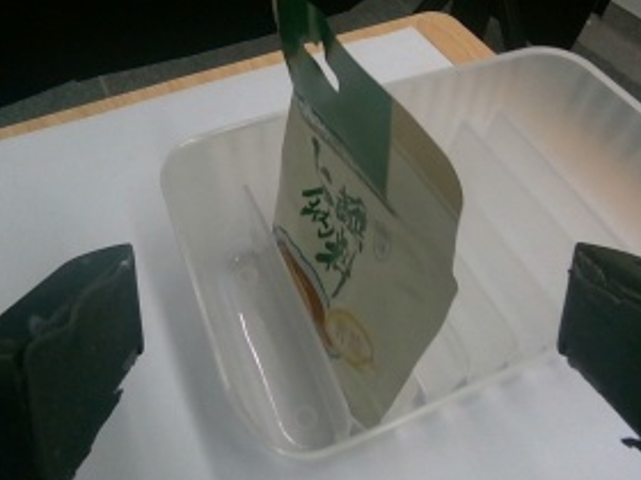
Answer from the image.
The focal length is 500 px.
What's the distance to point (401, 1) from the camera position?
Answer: About 154.0 cm
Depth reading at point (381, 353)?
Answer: About 18.5 cm
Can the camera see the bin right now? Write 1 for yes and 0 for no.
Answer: 1
